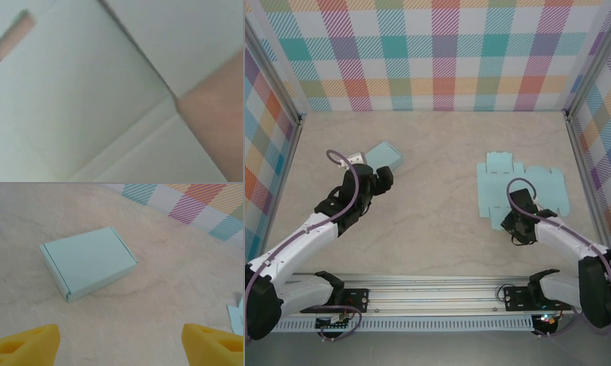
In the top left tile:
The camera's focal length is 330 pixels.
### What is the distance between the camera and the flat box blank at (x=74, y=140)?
From the viewpoint of this photo, the flat box blank at (x=74, y=140) is 10.0 cm away.

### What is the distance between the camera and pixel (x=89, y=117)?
From the viewpoint of this photo, pixel (x=89, y=117) is 9.8 cm away.

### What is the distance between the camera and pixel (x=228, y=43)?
From the viewpoint of this photo, pixel (x=228, y=43) is 8.4 cm away.

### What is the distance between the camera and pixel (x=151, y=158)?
From the viewpoint of this photo, pixel (x=151, y=158) is 9.2 cm away.

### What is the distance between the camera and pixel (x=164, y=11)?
From the viewpoint of this photo, pixel (x=164, y=11) is 8.9 cm away.

